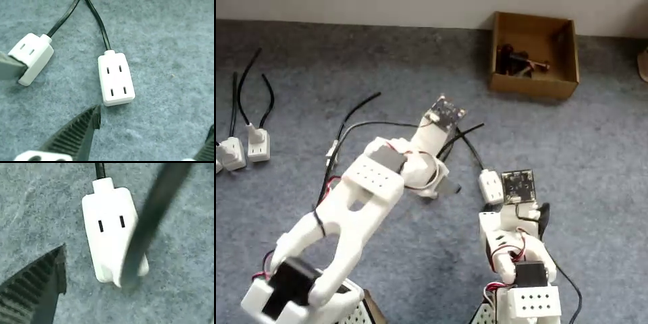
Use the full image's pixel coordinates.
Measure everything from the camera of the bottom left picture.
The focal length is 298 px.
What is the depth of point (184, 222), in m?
0.178
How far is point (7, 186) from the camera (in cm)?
19.3
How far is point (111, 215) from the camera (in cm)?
16.4
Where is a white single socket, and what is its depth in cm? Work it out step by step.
Pixel: (112, 230)
Edges: (105, 178), (119, 276)
Apparent size = sqrt((119 - 105)**2 + (276 - 178)**2) = 99 px
Physical size ~ 5.5 cm
Depth = focal length * physical size / apparent size = 298 * 5.5 / 99 = 16.6 cm
